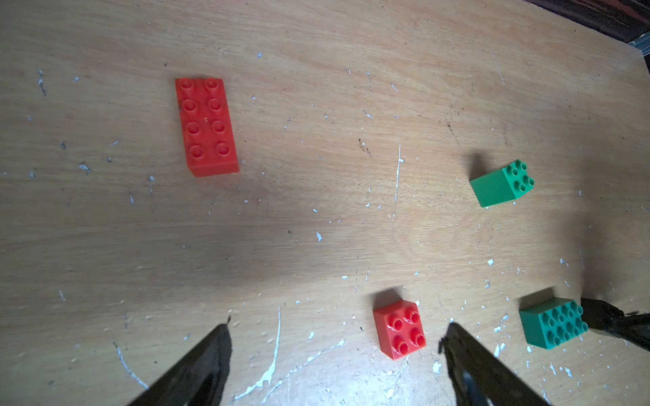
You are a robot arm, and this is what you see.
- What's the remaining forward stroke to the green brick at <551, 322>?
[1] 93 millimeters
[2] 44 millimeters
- [1]
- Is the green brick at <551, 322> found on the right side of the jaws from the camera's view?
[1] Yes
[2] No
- [1]
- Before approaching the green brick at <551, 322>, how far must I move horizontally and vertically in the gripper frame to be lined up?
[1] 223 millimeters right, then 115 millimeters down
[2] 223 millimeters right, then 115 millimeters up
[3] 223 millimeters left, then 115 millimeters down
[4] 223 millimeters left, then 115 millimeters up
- [1]
